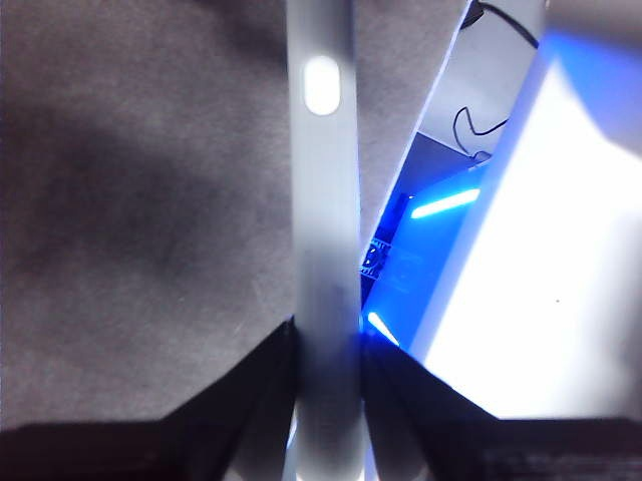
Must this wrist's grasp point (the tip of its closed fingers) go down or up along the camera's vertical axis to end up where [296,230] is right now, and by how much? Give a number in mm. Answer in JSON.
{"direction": "up", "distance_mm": 29}

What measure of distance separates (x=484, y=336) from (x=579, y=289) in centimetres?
5.8

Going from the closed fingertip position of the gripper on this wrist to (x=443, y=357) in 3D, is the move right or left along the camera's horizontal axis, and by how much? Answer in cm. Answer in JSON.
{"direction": "right", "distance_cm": 6.0}

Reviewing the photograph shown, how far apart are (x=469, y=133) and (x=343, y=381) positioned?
99.8 centimetres

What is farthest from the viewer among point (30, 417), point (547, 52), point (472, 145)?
point (472, 145)

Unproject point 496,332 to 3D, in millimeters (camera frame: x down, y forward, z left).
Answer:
(48, 239, -87)

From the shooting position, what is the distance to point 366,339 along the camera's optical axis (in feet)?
0.379

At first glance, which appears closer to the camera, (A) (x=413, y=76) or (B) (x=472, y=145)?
(A) (x=413, y=76)

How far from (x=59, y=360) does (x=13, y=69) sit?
13.0cm

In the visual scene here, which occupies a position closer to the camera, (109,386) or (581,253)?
(109,386)

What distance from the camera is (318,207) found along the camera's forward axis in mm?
112

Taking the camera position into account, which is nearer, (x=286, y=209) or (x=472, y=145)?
(x=286, y=209)

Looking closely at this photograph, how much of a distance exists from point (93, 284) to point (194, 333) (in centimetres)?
5.0

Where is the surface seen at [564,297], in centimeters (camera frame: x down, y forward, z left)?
(3.0, 24.3, -12.5)

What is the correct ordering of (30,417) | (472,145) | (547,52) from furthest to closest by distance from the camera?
(472,145)
(547,52)
(30,417)

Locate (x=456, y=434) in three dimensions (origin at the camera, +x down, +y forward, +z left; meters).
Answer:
(0.026, 0.061, -0.017)

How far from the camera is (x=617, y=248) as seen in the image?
0.247 meters

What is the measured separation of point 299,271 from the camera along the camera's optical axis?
0.375 feet

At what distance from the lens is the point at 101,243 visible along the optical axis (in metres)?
0.207

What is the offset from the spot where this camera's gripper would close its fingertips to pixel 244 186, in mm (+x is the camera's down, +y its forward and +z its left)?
(-53, 85, 40)

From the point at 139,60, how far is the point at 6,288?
0.386ft

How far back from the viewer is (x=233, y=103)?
0.216 metres

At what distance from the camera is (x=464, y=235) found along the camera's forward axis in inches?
9.56

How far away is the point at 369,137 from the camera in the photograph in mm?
227

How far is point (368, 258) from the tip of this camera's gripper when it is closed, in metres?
0.749

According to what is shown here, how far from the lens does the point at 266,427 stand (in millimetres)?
93

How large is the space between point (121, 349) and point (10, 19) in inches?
6.09
